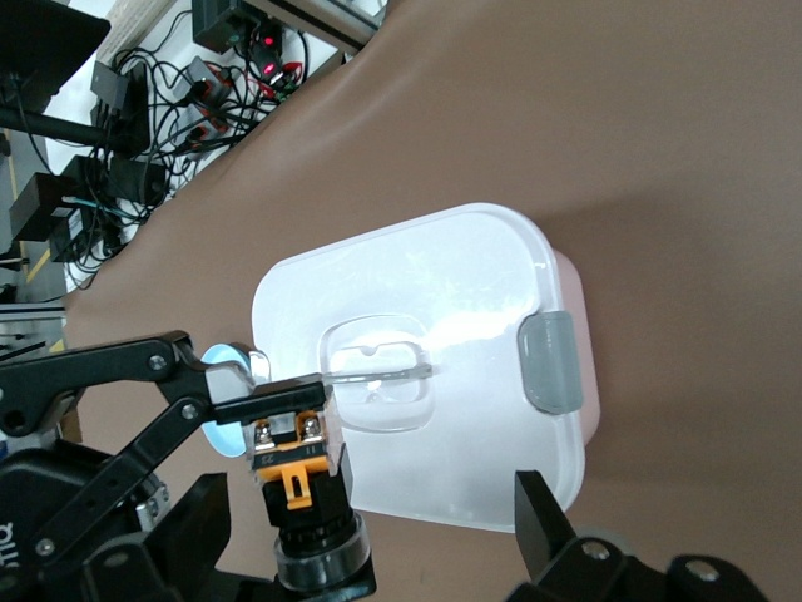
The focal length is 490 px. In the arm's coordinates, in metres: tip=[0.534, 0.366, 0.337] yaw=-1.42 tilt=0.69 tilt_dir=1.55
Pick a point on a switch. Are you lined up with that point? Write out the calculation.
Switch: at (301, 483)
Where the gripper would land if it went straight down: (566, 392)
Error right in the image ≈ -0.025 m
Error up in the image ≈ -0.003 m
Image right, in the arm's axes = (cos(yaw), sin(yaw)) = (cos(-1.42), sin(-1.42)) = (0.150, -0.989)
Image up, in the arm's axes = (-sin(yaw), cos(yaw)) = (0.989, 0.150)
Move = error right * image right + error up * image up = -0.025 * (0.150, -0.989) + (-0.003) * (0.989, 0.150) = (-0.007, 0.024) m
Target = tip + move = (0.534, 0.366) + (-0.007, 0.024) = (0.527, 0.390) m
Distance to move = sqrt((-0.007)^2 + 0.024^2) = 0.025 m
Lined up (within 0.02 m)? 0.025 >= 0.02, so no
